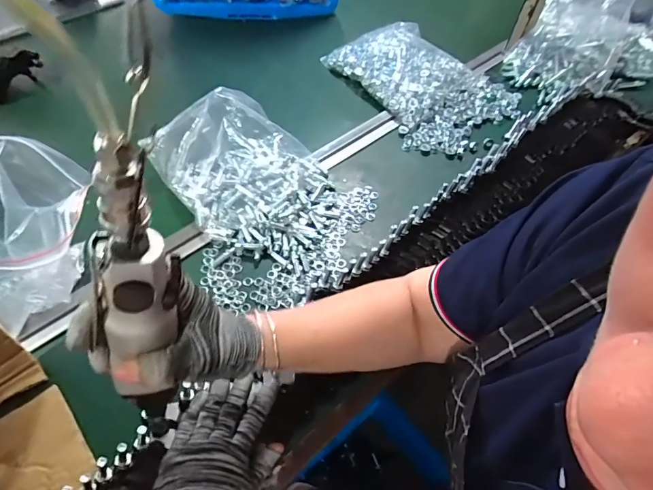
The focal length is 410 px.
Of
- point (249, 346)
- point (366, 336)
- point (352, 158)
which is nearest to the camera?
point (249, 346)

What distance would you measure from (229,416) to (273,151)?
0.367 meters

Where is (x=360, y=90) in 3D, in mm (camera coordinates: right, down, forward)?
(63, -288, 763)

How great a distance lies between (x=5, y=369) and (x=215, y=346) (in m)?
0.299

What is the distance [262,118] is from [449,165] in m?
0.309

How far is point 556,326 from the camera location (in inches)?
10.26

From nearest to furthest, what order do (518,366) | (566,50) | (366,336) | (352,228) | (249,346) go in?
(518,366) → (249,346) → (366,336) → (352,228) → (566,50)

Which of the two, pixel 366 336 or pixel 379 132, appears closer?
pixel 366 336

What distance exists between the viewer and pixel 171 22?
2.792 ft

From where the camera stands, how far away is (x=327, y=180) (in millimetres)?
615

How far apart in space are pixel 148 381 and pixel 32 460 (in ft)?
0.816

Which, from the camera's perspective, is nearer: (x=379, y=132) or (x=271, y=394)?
(x=271, y=394)

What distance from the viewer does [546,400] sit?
9.57 inches

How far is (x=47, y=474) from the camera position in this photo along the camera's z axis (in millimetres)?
396

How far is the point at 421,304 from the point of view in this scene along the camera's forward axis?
1.310 ft

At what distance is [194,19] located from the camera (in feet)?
2.799

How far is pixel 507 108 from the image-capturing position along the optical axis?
0.750m

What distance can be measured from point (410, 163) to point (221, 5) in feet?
1.761

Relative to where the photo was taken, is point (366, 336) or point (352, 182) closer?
point (366, 336)

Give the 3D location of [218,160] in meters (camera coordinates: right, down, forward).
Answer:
(-0.163, -0.128, 0.617)

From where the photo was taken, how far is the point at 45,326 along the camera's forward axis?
0.471m

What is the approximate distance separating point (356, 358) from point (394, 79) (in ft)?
1.676

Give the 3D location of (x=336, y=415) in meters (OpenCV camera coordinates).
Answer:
(0.011, 0.186, 0.447)
